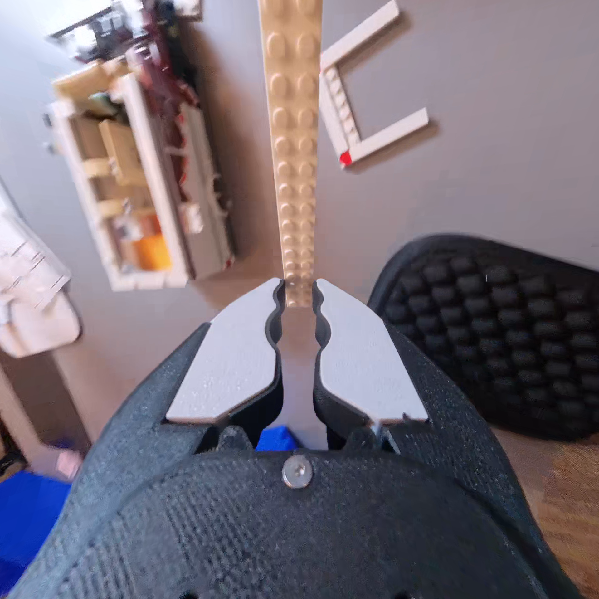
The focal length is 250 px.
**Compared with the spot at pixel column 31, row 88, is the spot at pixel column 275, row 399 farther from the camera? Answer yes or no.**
No.

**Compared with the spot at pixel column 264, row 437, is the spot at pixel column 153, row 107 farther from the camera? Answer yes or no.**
No.

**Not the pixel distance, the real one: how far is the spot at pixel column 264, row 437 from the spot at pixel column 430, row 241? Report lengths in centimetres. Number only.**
24.8

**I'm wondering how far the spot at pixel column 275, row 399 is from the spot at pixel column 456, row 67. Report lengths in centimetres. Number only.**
20.6

